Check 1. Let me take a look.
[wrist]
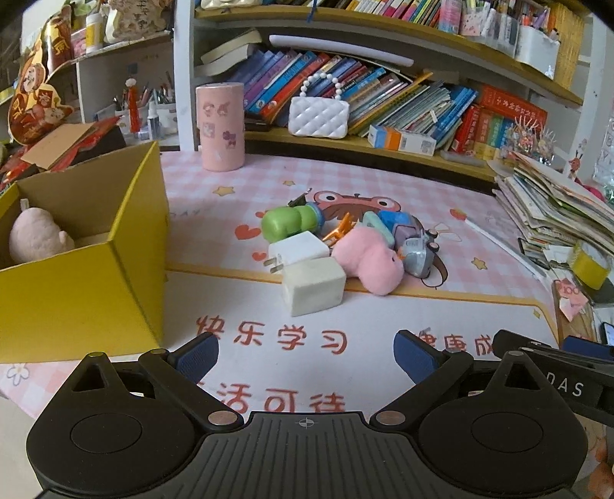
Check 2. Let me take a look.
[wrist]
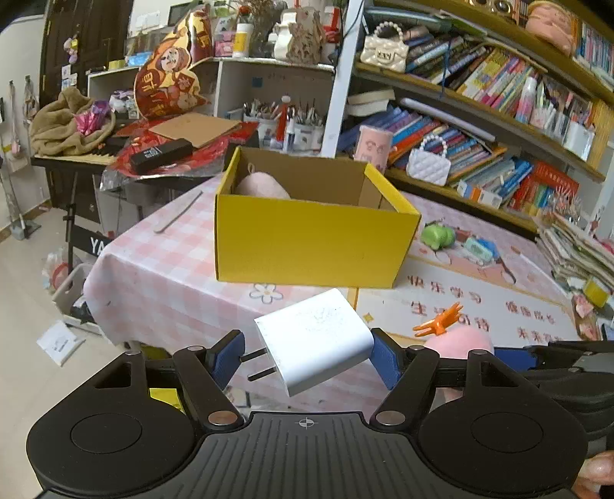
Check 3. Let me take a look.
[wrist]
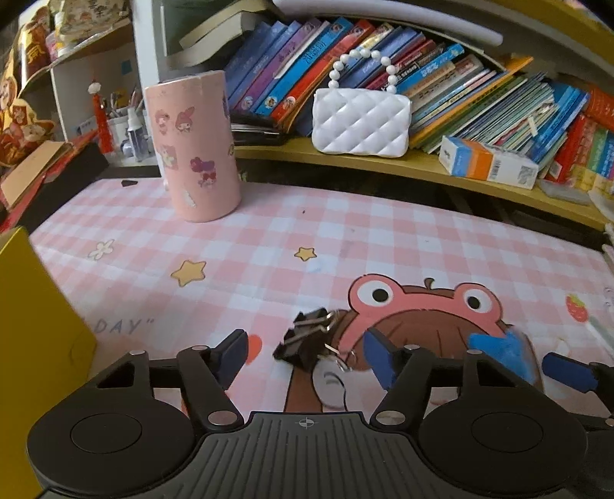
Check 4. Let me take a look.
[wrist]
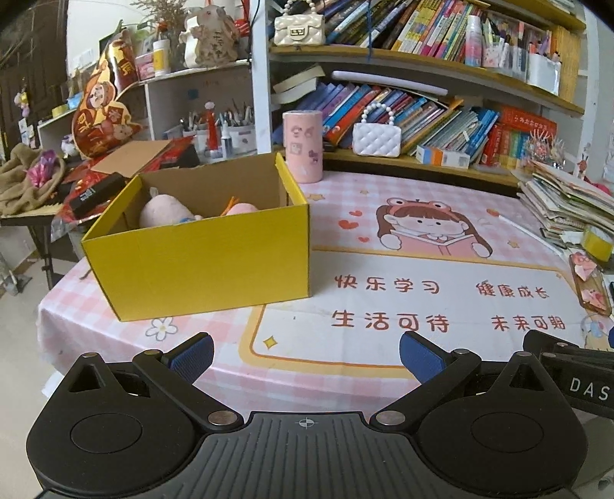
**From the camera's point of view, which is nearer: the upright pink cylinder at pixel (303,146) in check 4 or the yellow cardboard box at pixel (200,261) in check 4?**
the yellow cardboard box

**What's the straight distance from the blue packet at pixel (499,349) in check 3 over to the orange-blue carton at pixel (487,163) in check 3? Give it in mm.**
255 mm

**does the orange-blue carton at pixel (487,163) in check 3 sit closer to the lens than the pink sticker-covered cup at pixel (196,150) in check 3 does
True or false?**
false

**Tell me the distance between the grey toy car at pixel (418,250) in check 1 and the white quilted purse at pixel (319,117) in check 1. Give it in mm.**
383 mm

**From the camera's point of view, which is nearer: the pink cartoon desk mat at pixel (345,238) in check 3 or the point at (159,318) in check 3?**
the point at (159,318) in check 3

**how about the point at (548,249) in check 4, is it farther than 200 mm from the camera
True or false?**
true

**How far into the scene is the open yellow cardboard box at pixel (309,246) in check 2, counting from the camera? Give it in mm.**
330 mm

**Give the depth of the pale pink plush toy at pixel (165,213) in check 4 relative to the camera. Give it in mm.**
359 mm

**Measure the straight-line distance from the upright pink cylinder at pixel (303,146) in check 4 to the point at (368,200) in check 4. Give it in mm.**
182 mm

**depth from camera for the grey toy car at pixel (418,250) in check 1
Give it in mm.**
298 mm

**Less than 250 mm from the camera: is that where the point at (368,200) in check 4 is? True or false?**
false

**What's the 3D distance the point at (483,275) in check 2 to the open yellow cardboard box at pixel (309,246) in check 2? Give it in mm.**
365 mm

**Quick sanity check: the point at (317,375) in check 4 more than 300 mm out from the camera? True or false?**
false

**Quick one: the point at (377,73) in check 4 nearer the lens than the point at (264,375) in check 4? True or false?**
false

